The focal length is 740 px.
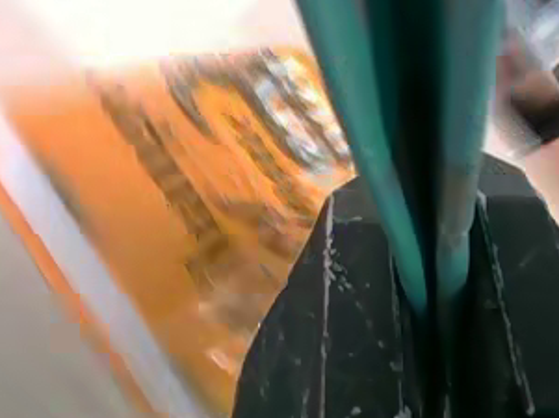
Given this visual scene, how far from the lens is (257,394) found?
6.1 centimetres

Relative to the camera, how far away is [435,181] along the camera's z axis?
6.1 centimetres

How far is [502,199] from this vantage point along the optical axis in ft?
0.239

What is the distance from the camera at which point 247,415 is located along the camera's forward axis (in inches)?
2.37
